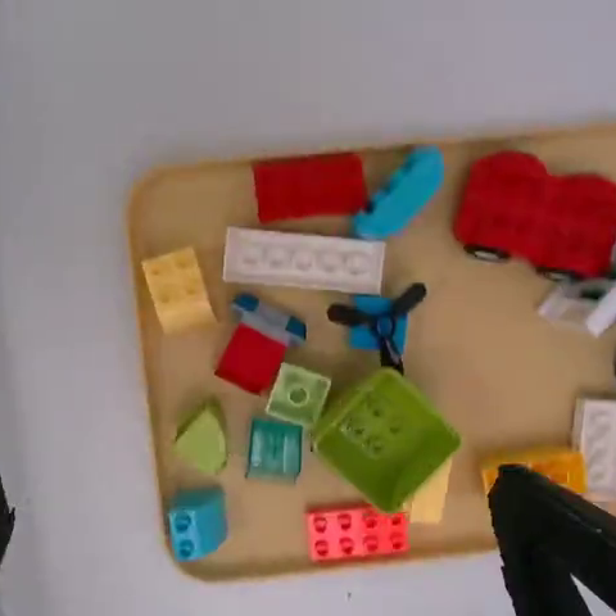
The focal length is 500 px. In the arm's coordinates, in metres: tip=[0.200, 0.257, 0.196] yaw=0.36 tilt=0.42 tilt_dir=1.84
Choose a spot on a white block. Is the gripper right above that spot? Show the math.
White block: pixel (259, 257)
Where the gripper would land: (237, 357)
Gap right in the picture ≈ 0.014 m
Gap up in the picture ≈ 0.060 m
Picture right, in the arm's axes = (cos(yaw), sin(yaw)) = (cos(0.36), sin(0.36)) = (0.936, 0.352)
Picture up, in the arm's axes = (-sin(yaw), cos(yaw)) = (-0.352, 0.936)
Move = gap right × picture right + gap up × picture up = 0.014 × (0.936, 0.352) + 0.060 × (-0.352, 0.936) = (-0.008, 0.061) m
Goal = tip + move = (0.200, 0.257) + (-0.008, 0.061) = (0.192, 0.318) m
Distance to move = √((-0.008)² + 0.061²) = 0.062 m
Lined up (within 0.02 m)? 0.062 ≥ 0.02, so no
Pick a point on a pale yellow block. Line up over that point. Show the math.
Pale yellow block: pixel (175, 279)
Where the gripper would land: (237, 357)
Gap right in the picture ≈ -0.037 m
Gap up in the picture ≈ 0.047 m
Picture right, in the arm's axes = (cos(yaw), sin(yaw)) = (cos(0.36), sin(0.36)) = (0.936, 0.352)
Picture up, in the arm's axes = (-sin(yaw), cos(yaw)) = (-0.352, 0.936)
Move = gap right × picture right + gap up × picture up = -0.037 × (0.936, 0.352) + 0.047 × (-0.352, 0.936) = (-0.051, 0.031) m
Goal = tip + move = (0.200, 0.257) + (-0.051, 0.031) = (0.149, 0.288) m
Distance to move = √((-0.051)² + 0.031²) = 0.060 m
Lined up before the move (within 0.02 m)? 0.060 ≥ 0.02, so no
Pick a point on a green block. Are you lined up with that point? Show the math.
Green block: pixel (383, 436)
Where the gripper would land: (237, 357)
Gap right in the picture ≈ 0.088 m
Gap up in the picture ≈ -0.049 m
Picture right, in the arm's axes = (cos(yaw), sin(yaw)) = (cos(0.36), sin(0.36)) = (0.936, 0.352)
Picture up, in the arm's axes = (-sin(yaw), cos(yaw)) = (-0.352, 0.936)
Move = gap right × picture right + gap up × picture up = 0.088 × (0.936, 0.352) + (-0.049) × (-0.352, 0.936) = (0.100, -0.015) m
Goal = tip + move = (0.200, 0.257) + (0.100, -0.015) = (0.300, 0.242) m
Distance to move = √(0.100² + (-0.015)²) = 0.101 m
Lined up (within 0.02 m)? 0.101 ≥ 0.02, so no
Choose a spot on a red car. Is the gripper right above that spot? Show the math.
Red car: pixel (553, 221)
Where the gripper would land: (237, 357)
Gap right in the picture ≈ 0.188 m
Gap up in the picture ≈ 0.080 m
Picture right, in the arm's axes = (cos(yaw), sin(yaw)) = (cos(0.36), sin(0.36)) = (0.936, 0.352)
Picture up, in the arm's axes = (-sin(yaw), cos(yaw)) = (-0.352, 0.936)
Move = gap right × picture right + gap up × picture up = 0.188 × (0.936, 0.352) + 0.080 × (-0.352, 0.936) = (0.148, 0.141) m
Goal = tip + move = (0.200, 0.257) + (0.148, 0.141) = (0.348, 0.398) m
Distance to move = √(0.148² + 0.141²) = 0.204 m
Lined up (within 0.02 m)? 0.204 ≥ 0.02, so no
